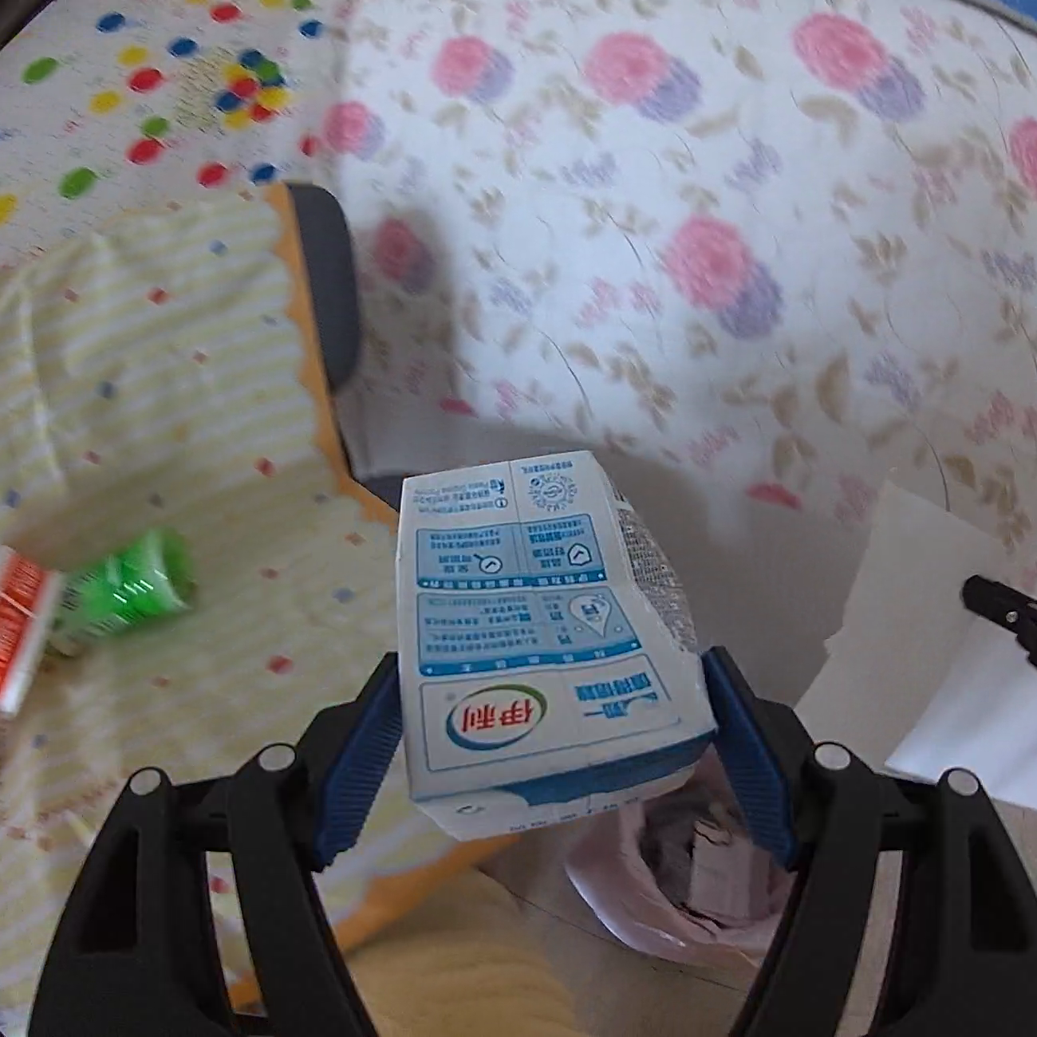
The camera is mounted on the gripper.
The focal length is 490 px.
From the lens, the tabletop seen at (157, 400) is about 33.1 centimetres away.
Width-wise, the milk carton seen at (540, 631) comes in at 6.9 centimetres.
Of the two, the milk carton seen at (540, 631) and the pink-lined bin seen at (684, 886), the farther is the pink-lined bin.
